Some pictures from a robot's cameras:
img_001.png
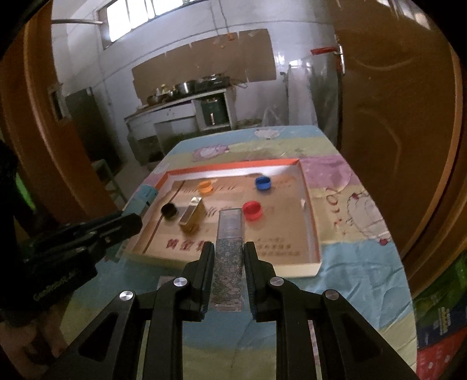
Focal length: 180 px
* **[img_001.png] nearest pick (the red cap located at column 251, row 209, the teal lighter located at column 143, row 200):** the teal lighter
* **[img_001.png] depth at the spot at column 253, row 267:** 9 centimetres
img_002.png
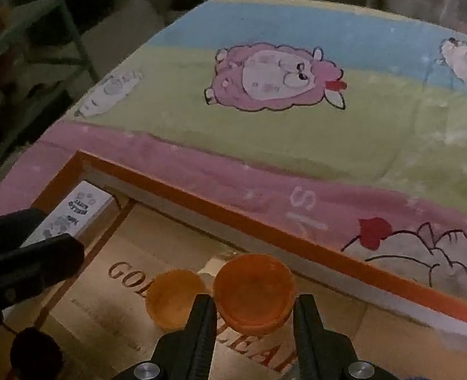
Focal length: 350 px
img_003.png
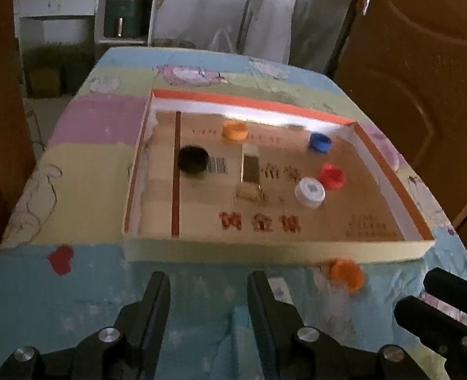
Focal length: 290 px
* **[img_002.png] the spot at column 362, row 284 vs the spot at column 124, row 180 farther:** the spot at column 124, row 180
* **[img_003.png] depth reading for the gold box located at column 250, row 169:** 27 centimetres
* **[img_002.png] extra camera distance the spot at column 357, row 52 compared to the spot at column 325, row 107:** 4 centimetres
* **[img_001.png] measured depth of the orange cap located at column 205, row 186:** 36 centimetres
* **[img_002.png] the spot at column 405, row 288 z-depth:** 12 centimetres
